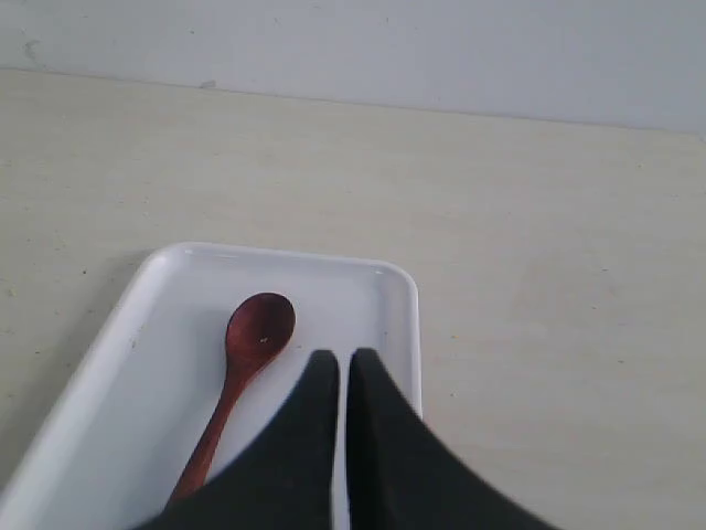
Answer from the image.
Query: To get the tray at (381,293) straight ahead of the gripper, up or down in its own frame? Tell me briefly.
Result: You'd move down.
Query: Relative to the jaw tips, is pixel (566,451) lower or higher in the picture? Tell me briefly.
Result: In the picture, pixel (566,451) appears lower than the jaw tips.
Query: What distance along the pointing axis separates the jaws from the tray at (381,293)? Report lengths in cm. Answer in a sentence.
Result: The approach depth from the fingertips to the tray at (381,293) is about 25.5 cm.
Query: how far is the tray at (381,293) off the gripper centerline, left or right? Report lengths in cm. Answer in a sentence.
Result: Measured left/right from the fingertips, the tray at (381,293) sits 2.5 cm to the right.
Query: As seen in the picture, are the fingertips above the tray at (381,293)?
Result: No.
